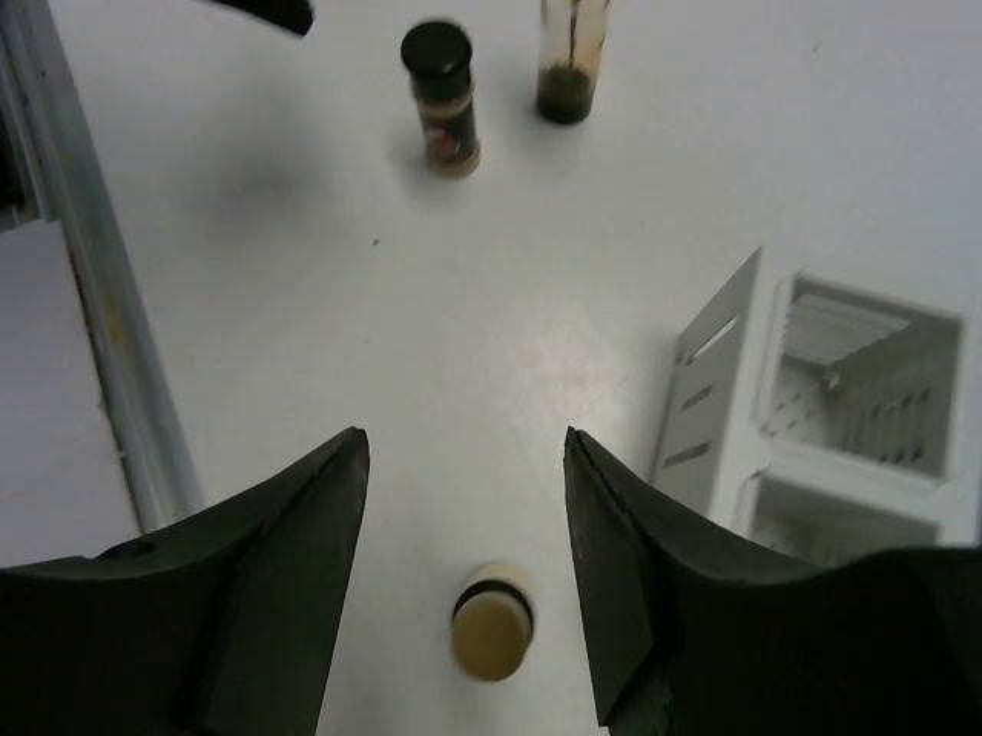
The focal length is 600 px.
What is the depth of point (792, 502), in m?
0.285
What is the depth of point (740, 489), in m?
0.244
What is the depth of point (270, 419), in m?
0.392
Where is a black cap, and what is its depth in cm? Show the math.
Location: (438, 49)
Edge pixels: (404, 61), (468, 61)
Apparent span = 468 - 404 = 64 px
True span ≈ 3.6 cm
Depth = focal length · true span / apparent span = 600 · 3.6 / 64 = 33.8 cm
